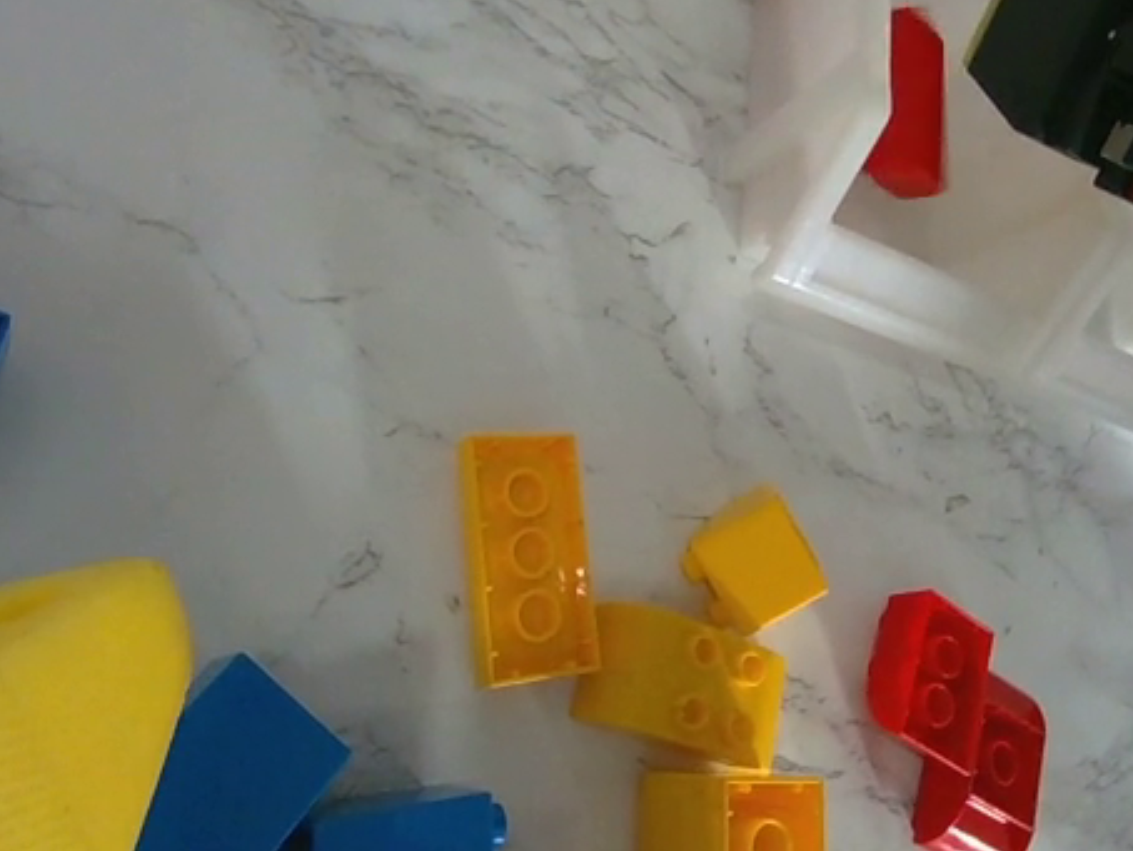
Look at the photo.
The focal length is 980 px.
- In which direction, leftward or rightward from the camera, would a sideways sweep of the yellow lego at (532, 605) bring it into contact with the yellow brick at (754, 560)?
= rightward
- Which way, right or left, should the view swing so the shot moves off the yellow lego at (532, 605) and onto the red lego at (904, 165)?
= right
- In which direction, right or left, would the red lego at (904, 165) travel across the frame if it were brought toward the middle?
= left
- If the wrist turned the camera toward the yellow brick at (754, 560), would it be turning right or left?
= right
